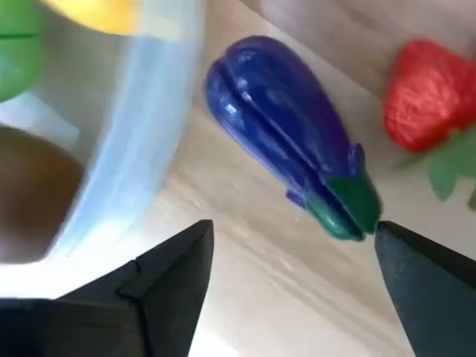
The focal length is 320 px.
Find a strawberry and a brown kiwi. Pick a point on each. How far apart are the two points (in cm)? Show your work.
Strawberry: pixel (443, 89), depth ≈ 8.3 cm
Brown kiwi: pixel (18, 175), depth ≈ 11.1 cm
Difference across the image ≈ 13.5 cm
Depth difference = 11.1 - 8.3 = 2.8 cm
Total distance = sqrt(difference across the image^2 + depth difference^2) = sqrt(13.5^2 + 2.8^2) = 13.8 cm
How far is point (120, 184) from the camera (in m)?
0.14
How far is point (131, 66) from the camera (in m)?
0.13
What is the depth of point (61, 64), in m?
0.14
